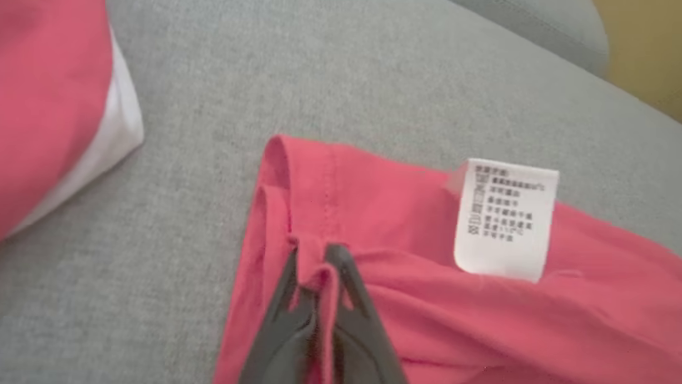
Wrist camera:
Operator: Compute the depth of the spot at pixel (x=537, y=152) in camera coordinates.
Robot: 22.8 cm
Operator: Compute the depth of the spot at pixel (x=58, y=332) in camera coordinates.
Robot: 9.1 cm
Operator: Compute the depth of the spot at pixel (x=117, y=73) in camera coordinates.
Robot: 12.1 cm
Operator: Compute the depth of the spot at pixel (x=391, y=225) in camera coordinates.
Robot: 13.3 cm
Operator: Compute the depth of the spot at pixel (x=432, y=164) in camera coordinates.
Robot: 18.2 cm
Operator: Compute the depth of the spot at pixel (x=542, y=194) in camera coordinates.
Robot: 11.8 cm
